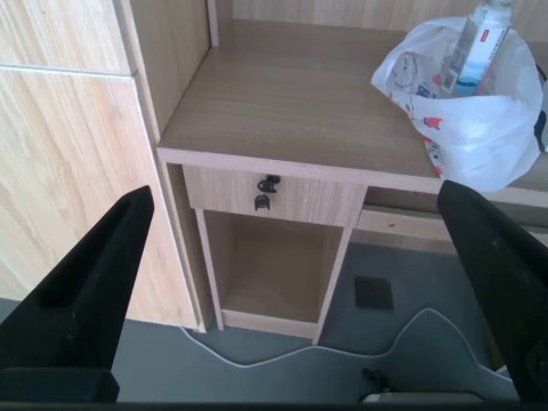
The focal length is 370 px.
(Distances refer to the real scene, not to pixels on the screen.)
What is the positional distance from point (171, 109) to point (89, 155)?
0.441 feet

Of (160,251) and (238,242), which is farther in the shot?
(238,242)

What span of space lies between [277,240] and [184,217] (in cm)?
41.9

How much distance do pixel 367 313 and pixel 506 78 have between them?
671 millimetres

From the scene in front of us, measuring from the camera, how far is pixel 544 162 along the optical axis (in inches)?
20.80

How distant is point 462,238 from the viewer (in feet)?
0.386

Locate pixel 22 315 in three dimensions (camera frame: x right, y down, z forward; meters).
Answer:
(-0.053, 0.023, 0.076)

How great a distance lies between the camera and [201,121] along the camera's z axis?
0.546 m

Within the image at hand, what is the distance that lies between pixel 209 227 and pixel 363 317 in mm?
540

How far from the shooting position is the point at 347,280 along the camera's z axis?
106.8cm

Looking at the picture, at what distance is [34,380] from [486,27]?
1.922 ft

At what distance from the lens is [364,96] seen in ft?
1.990

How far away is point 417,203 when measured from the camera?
57.6 centimetres

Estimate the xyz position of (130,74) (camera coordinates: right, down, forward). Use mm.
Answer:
(-166, -151, 430)

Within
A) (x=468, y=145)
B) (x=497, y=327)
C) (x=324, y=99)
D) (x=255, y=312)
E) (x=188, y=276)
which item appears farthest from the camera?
(x=255, y=312)

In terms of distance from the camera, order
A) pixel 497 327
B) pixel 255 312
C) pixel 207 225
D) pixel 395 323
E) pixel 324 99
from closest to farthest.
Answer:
pixel 497 327
pixel 324 99
pixel 207 225
pixel 255 312
pixel 395 323

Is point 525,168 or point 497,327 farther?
point 525,168

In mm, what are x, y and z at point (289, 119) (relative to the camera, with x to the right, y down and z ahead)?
(21, -126, 560)

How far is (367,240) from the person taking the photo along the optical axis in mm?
1135

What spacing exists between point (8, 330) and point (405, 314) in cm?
105.4

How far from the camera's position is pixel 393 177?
0.498 metres

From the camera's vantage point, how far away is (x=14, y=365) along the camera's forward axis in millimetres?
68

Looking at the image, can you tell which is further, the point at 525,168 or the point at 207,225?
the point at 207,225
